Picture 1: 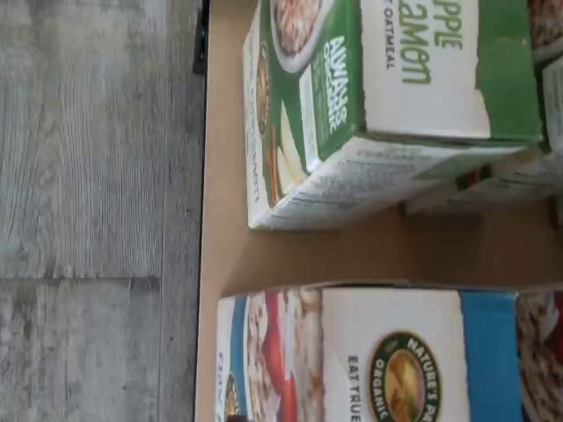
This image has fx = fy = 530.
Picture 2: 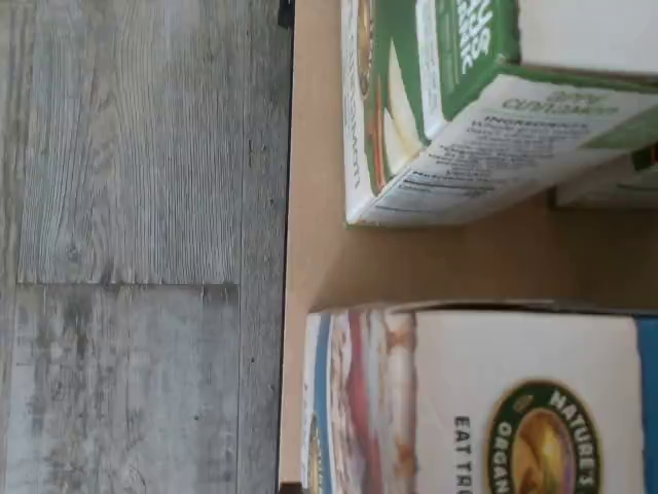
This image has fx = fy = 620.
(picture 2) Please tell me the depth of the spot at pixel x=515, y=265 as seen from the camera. approx. 0.323 m
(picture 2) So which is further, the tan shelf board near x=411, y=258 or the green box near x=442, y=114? the tan shelf board
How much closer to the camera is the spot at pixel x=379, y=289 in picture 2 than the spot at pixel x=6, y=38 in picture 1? 0.107 m
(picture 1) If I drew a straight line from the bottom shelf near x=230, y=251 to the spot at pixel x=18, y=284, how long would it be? approx. 0.168 m
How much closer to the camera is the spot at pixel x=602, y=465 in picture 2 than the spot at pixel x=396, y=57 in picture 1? 0.050 m
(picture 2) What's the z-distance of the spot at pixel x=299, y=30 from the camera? approx. 0.327 m
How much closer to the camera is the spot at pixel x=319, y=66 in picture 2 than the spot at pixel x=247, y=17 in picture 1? 0.051 m
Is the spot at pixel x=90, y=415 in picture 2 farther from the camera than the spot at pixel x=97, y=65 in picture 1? no
